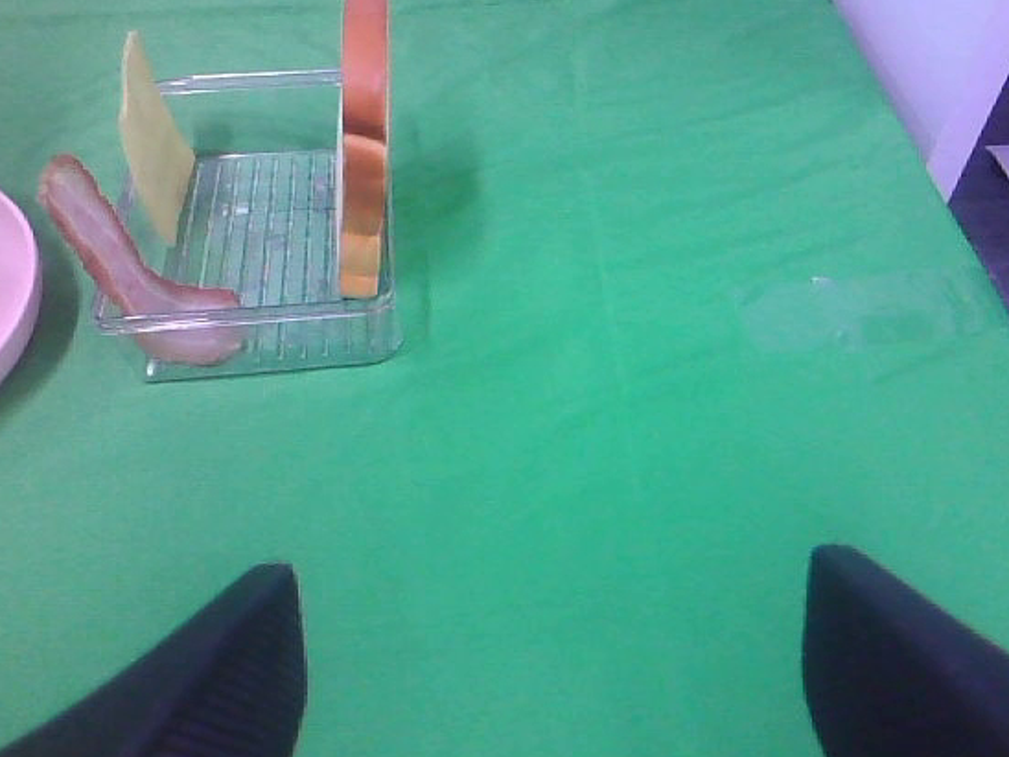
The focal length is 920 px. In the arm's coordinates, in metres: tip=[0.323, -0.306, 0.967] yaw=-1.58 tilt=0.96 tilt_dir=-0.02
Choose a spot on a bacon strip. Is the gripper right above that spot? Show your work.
Bacon strip: pixel (70, 196)
Spot straight below the gripper: below the picture
Gap right in the picture ≈ -0.194 m
Gap up in the picture ≈ 0.248 m
Picture right, in the arm's axes = (cos(yaw), sin(yaw)) = (cos(-1.58), sin(-1.58)) = (-0.009, -1.000)
Picture up, in the arm's axes = (-sin(yaw), cos(yaw)) = (1.000, -0.009)
Move = gap right · picture right + gap up · picture up = -0.194 · (-0.009, -1.000) + 0.248 · (1.000, -0.009) = (0.250, 0.192) m
Target = tip + move = (0.323, -0.306) + (0.250, 0.192) = (0.573, -0.114) m
Distance to move = √(0.250² + 0.192²) = 0.315 m
Lined up (within 0.02 m)? 0.315 ≥ 0.02, so no
